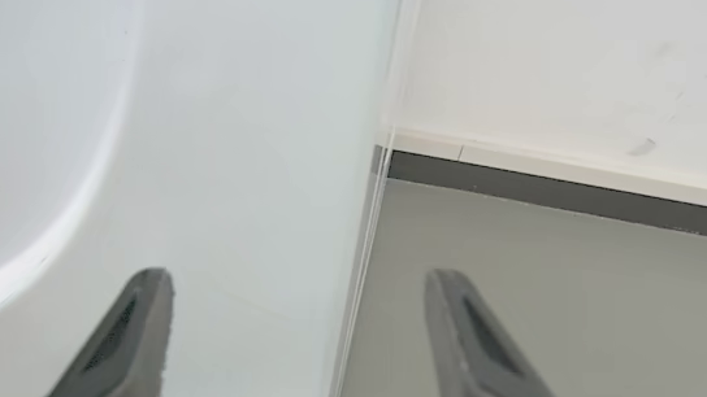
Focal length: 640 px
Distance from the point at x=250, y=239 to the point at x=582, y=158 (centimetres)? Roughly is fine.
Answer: Approx. 72 cm.
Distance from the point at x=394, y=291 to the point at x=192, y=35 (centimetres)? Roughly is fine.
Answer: Approx. 58 cm.
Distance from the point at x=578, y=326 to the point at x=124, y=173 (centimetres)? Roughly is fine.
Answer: Approx. 61 cm.
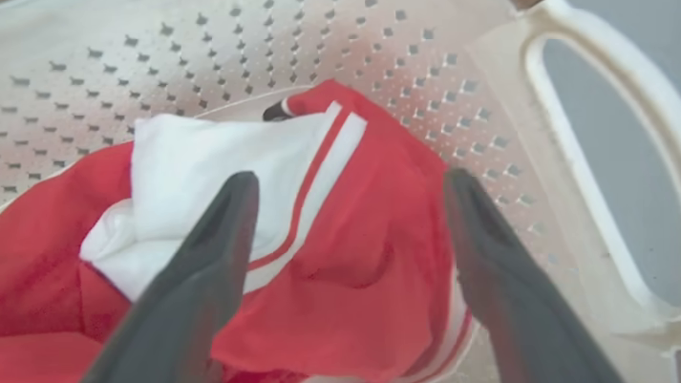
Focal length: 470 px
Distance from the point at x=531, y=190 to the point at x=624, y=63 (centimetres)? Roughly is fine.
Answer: Approx. 8 cm.
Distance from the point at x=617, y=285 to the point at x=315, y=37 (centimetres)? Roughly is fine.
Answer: Approx. 16 cm.
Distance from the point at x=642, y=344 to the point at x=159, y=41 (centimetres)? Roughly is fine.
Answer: Approx. 21 cm.
